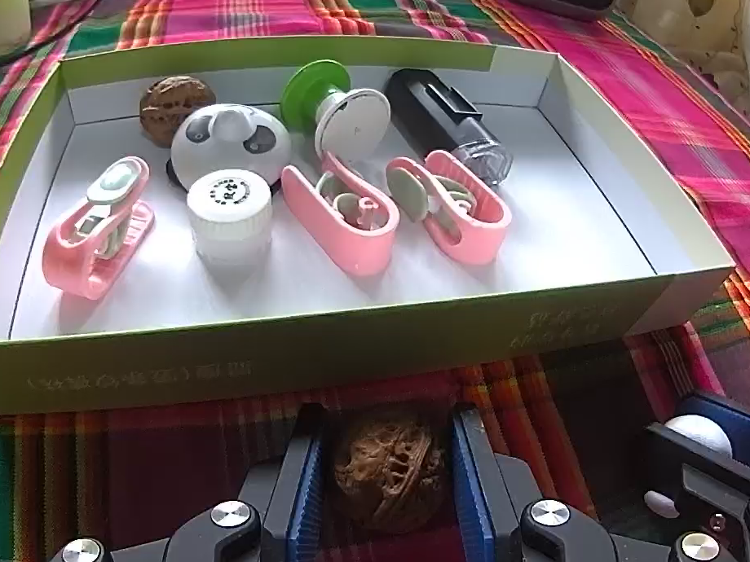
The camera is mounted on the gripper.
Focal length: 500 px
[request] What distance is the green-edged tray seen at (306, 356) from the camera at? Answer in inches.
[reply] Approximately 4.6 in.
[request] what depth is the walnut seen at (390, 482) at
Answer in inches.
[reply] Around 3.9 in.
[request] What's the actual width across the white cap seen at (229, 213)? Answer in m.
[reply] Looks like 0.025 m.
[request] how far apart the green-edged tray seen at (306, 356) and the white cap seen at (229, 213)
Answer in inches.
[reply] 2.1 in
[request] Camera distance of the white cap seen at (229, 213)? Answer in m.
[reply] Estimated at 0.143 m.
